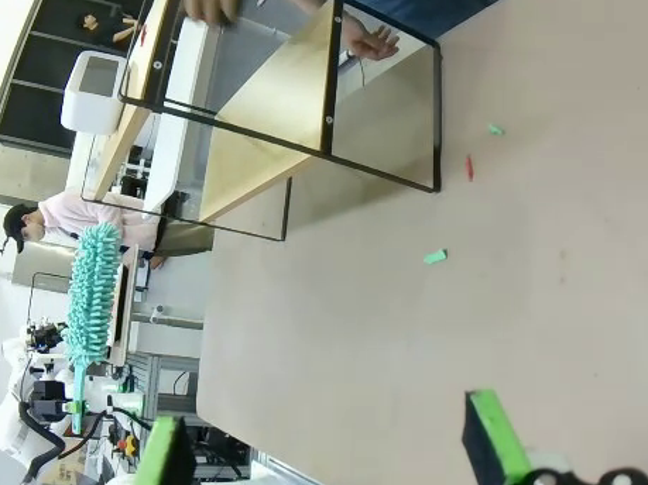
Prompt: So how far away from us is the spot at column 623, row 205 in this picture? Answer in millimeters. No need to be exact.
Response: 365 mm

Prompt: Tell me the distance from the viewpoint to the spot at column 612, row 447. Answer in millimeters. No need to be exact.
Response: 317 mm

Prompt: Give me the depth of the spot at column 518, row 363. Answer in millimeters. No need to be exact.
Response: 439 mm

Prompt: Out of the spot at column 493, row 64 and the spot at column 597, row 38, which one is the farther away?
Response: the spot at column 493, row 64

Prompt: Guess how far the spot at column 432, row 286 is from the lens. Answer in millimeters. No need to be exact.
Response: 557 mm

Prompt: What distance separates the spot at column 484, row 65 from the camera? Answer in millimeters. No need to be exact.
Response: 526 mm

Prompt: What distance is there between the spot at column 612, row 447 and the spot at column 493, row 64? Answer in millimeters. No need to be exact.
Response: 394 mm

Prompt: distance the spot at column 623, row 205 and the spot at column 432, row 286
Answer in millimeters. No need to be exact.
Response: 240 mm

